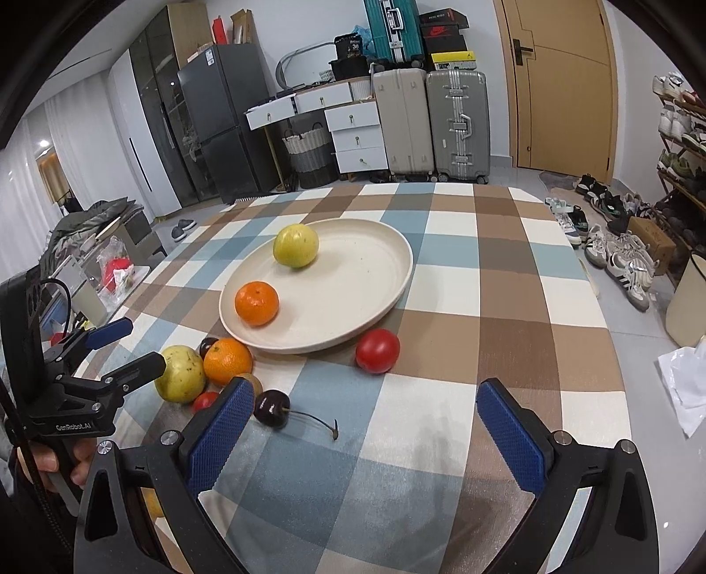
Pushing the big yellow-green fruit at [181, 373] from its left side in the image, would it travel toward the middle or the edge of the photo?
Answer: the middle
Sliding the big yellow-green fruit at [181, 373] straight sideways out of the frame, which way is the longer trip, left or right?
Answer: right
